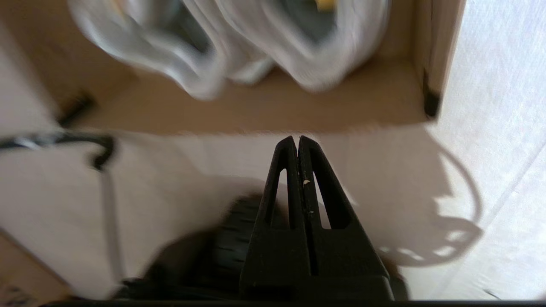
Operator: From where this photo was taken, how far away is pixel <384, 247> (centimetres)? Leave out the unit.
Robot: 45.3
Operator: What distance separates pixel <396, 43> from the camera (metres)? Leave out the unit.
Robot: 0.246
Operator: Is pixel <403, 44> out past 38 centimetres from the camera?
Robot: No
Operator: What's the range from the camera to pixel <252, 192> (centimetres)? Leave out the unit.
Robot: 44.9
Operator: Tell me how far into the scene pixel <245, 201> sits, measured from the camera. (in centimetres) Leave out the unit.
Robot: 43.2
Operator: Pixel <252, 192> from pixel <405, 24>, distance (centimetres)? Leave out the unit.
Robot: 31.3
